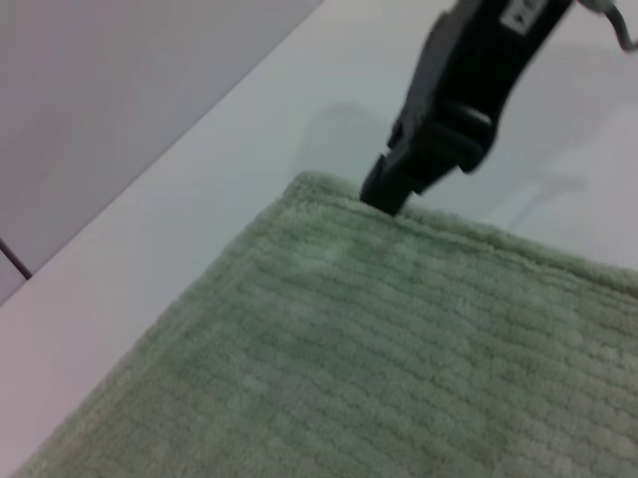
Of pixel [333, 128] and pixel [142, 403], which has the smaller depth?
I'd say pixel [142, 403].

Please compare pixel [153, 302] and pixel [304, 442] and say which is nearer to the camera.
Pixel [304, 442], I think.

Estimate the depth separation of pixel [336, 228] relative to pixel [369, 399]. Roughly is fine.
It's 7 cm farther away.

What depth does the camera see pixel [164, 336] at? Roughly is fine.
That's 31 cm.

